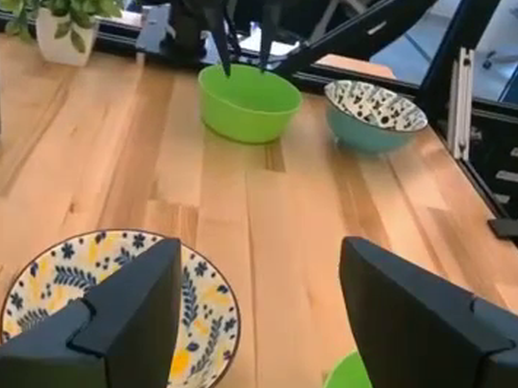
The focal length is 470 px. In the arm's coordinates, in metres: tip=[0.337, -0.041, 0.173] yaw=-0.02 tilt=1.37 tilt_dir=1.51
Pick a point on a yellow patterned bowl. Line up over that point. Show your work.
Yellow patterned bowl: at (86, 257)
Spot straight below the gripper: below the image
Offset right in the image ~ -0.071 m
Offset up in the image ~ 0.130 m
Image right, in the arm's axes = (cos(yaw), sin(yaw)) = (cos(-0.02), sin(-0.02)) = (1.000, -0.020)
Image up, in the arm's axes = (-sin(yaw), cos(yaw)) = (0.020, 1.000)
Move = offset right * image right + offset up * image up = -0.071 * (1.000, -0.020) + 0.130 * (0.020, 1.000) = (-0.068, 0.131) m
New position = tip + move = (0.337, -0.041) + (-0.068, 0.131) = (0.269, 0.090) m
Length of the move = sqrt((-0.068)**2 + 0.131**2) = 0.148 m
Lined up already (within 0.02 m)? 0.148 >= 0.02, so no
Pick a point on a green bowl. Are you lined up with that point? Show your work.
Green bowl: at (235, 111)
Spot straight below the gripper: below the image
Offset right in the image ~ 0.026 m
Offset up in the image ~ 0.372 m
Image right, in the arm's axes = (cos(yaw), sin(yaw)) = (cos(-0.02), sin(-0.02)) = (1.000, -0.020)
Image up, in the arm's axes = (-sin(yaw), cos(yaw)) = (0.020, 1.000)
Move = offset right * image right + offset up * image up = 0.026 * (1.000, -0.020) + 0.372 * (0.020, 1.000) = (0.033, 0.371) m
New position = tip + move = (0.337, -0.041) + (0.033, 0.371) = (0.370, 0.330) m
Length of the move = sqrt(0.033**2 + 0.371**2) = 0.372 m
Lined up (within 0.02 m)? 0.372 >= 0.02, so no
